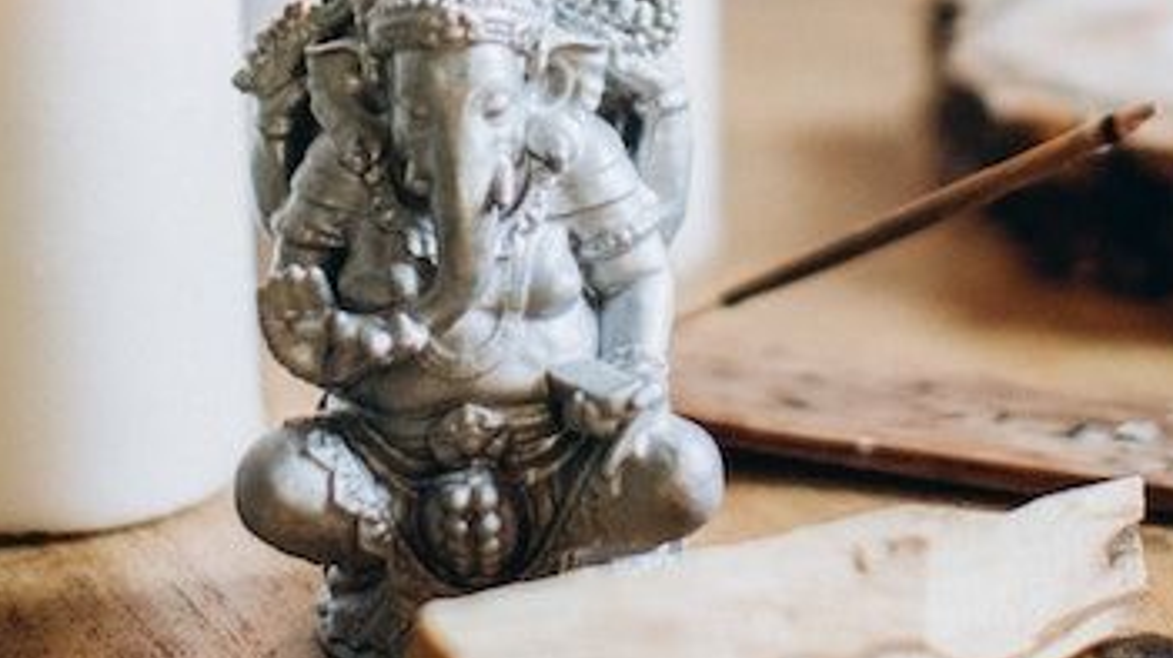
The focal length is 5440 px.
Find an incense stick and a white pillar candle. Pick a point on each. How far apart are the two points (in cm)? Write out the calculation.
Incense stick: at (940, 205), depth ≈ 71.9 cm
White pillar candle: at (21, 75), depth ≈ 70.0 cm
Offset in the image plane ≈ 12.1 cm
Depth offset = 71.9 - 70.0 = 1.9 cm
Distance = √(offset in the image plane² + depth offset²) = √(12.1² + 1.9²) = 12.2 cm
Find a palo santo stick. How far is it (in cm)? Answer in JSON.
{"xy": [756, 646], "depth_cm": 63.2}
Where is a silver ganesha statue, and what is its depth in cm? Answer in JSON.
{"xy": [469, 242], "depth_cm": 65.7}
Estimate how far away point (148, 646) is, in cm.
67.9
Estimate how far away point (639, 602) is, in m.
0.629
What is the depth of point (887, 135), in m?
0.877
